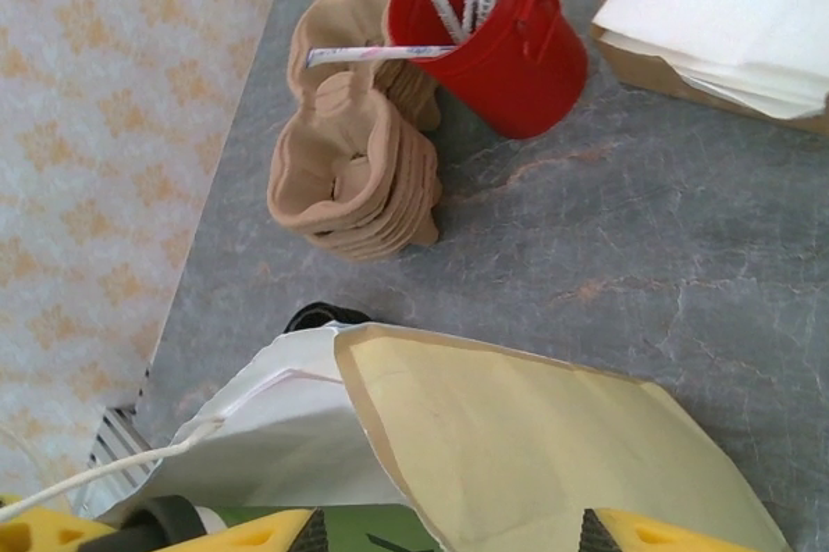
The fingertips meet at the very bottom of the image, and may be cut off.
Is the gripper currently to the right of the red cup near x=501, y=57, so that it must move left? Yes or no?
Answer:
no
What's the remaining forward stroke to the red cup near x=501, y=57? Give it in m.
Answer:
Still 0.307 m.
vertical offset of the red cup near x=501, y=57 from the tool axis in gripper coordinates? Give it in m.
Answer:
It's 0.077 m up.
